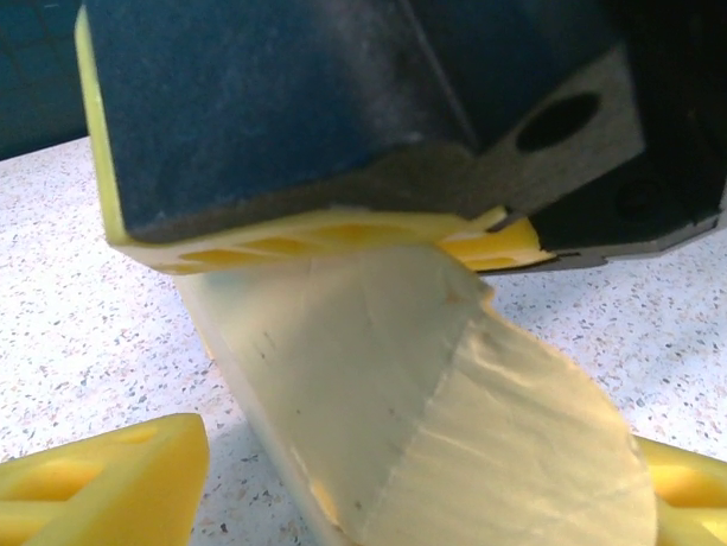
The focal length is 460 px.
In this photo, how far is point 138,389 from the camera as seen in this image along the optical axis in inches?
8.45

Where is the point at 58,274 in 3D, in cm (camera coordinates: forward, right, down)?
(29.3, -19.6, 0.1)

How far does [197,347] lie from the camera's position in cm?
23.3

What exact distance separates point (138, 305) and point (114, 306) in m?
0.014

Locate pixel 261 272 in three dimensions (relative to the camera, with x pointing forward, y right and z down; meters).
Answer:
(0.069, -0.015, 0.000)

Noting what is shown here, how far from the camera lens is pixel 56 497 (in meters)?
0.072

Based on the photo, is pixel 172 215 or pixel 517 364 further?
pixel 517 364

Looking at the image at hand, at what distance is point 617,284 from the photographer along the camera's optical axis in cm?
23.9

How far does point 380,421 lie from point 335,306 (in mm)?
17

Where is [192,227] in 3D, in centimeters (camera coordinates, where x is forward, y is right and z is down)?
(4.0, -1.5, -0.4)

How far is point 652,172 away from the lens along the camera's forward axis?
6.2cm

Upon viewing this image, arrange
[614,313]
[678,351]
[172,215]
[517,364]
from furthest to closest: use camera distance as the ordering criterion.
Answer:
[614,313] → [678,351] → [517,364] → [172,215]

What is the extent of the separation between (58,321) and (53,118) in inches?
13.15

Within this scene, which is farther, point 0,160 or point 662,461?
point 0,160

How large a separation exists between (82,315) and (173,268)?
0.242 m

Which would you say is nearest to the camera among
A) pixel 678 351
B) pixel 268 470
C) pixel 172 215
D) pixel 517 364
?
pixel 172 215

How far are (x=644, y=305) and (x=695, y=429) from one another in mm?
68

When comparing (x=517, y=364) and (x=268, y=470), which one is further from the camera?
(x=268, y=470)

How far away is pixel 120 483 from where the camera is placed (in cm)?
6.5

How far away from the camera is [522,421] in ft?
0.203

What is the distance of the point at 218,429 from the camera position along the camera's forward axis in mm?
195

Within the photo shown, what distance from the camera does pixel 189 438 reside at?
0.283ft

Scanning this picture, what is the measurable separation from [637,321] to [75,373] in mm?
274
